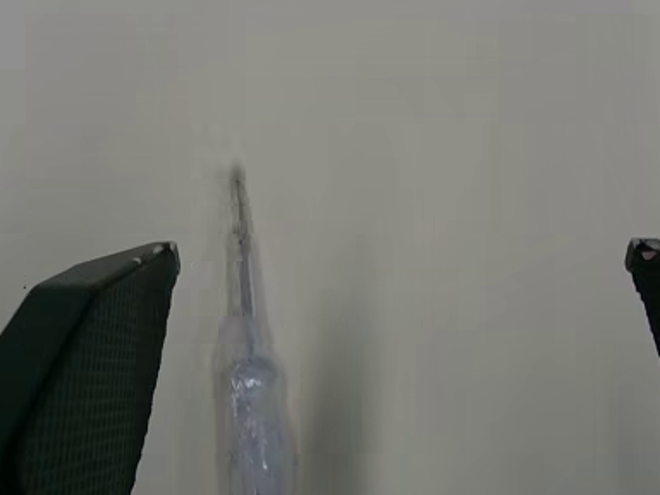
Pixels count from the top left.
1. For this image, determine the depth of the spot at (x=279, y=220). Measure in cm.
approximately 20.3cm
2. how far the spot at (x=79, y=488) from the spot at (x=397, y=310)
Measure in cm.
approximately 13.2cm
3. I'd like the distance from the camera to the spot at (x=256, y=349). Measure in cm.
approximately 18.6cm
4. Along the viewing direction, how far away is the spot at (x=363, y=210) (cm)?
approximately 20.7cm
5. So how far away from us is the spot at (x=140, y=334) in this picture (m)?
approximately 0.089m
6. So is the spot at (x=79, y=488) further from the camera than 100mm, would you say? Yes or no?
no
